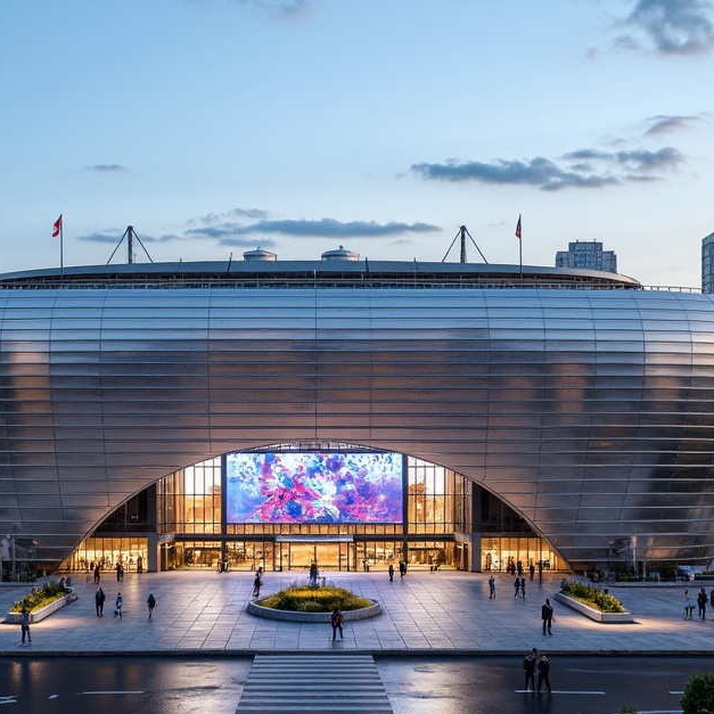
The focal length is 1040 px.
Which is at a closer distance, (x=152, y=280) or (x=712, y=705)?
(x=712, y=705)

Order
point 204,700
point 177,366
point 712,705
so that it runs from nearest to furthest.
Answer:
1. point 712,705
2. point 204,700
3. point 177,366

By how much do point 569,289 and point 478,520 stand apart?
1694cm

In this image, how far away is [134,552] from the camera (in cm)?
7116

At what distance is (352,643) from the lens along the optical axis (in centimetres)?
4367

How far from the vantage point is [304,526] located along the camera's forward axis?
7157 cm

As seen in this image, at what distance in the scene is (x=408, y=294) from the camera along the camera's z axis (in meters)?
66.3

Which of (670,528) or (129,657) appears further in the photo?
(670,528)

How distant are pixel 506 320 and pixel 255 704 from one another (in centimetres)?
3724

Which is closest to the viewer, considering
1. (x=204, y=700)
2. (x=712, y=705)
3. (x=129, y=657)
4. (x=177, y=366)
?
(x=712, y=705)

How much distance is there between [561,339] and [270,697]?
37222 mm

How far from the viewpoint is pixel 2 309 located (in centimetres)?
6545

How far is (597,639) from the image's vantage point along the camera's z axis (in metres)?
46.2

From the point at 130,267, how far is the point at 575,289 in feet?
101

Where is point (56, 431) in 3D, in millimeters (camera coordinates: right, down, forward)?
(-19021, 4695, 65097)

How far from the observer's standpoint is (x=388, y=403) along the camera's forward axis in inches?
2575

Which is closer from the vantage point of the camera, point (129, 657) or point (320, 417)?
point (129, 657)

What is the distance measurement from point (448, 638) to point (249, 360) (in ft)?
81.9

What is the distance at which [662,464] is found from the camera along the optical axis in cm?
6784

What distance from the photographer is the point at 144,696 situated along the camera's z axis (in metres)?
34.5

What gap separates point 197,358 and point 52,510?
13910 millimetres

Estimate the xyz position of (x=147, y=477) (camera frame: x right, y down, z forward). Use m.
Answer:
(-13.36, 7.69, 65.90)

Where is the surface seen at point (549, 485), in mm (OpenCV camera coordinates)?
(12195, 8176, 67137)
